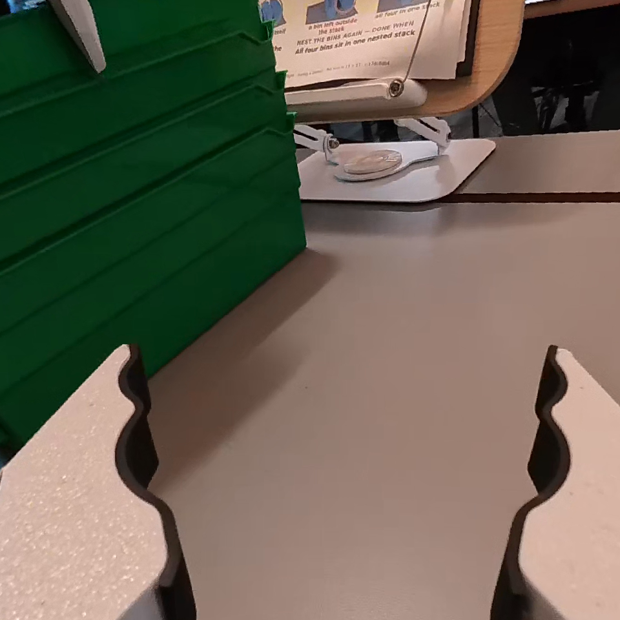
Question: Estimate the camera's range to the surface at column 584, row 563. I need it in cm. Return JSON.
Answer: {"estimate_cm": 6.5}

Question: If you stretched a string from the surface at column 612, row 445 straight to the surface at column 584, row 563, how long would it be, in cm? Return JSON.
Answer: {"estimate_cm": 2.9}

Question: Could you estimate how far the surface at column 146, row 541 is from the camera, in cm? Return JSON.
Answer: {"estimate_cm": 7.2}

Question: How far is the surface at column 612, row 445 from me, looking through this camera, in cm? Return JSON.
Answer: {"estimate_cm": 8.6}

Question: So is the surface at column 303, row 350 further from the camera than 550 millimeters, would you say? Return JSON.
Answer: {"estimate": false}

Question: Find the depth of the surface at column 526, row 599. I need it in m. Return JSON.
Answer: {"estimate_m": 0.062}

